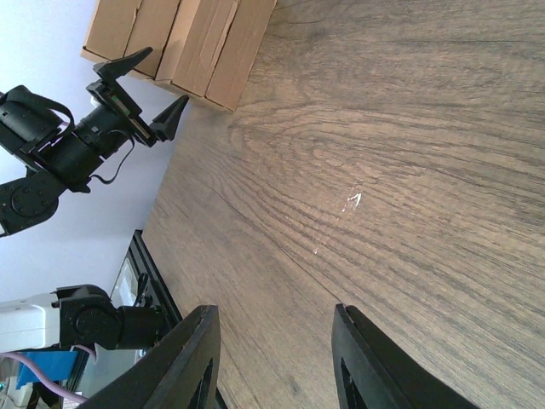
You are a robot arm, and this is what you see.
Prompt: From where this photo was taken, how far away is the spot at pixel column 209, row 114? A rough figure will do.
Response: 60cm.

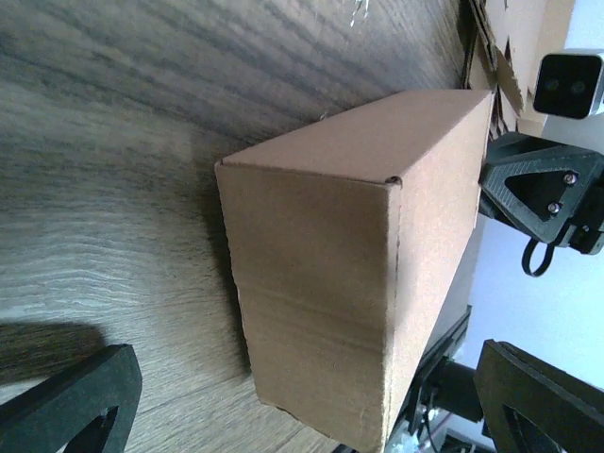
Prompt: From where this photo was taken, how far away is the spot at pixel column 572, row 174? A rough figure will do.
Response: 24cm.

